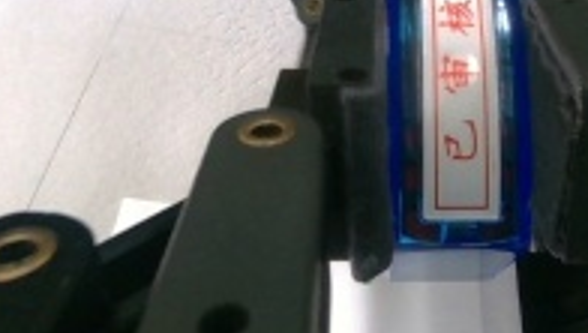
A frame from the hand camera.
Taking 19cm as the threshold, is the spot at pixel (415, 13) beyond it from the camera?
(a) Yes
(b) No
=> b
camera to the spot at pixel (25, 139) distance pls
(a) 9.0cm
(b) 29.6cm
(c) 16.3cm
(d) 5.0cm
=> b
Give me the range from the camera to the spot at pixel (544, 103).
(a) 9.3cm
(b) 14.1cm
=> a
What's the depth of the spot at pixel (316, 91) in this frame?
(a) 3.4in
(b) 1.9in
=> a
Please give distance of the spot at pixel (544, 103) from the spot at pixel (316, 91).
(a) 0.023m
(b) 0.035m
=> b
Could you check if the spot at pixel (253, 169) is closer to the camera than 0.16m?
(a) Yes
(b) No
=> a
